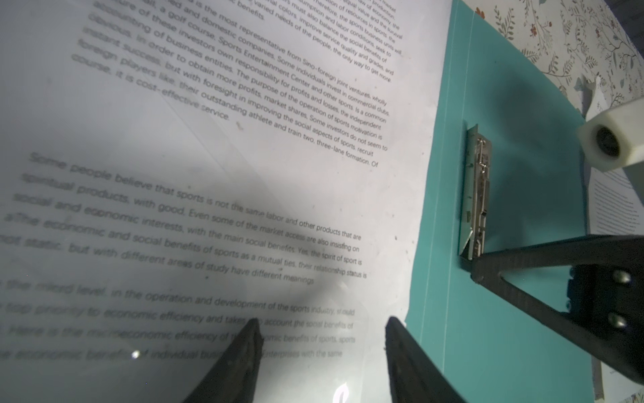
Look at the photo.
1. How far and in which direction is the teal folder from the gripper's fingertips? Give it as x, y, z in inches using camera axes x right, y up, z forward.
(5.4, -2.4, 3.1)
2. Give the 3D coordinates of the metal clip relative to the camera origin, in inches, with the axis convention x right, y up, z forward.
(4.8, 1.6, 6.9)
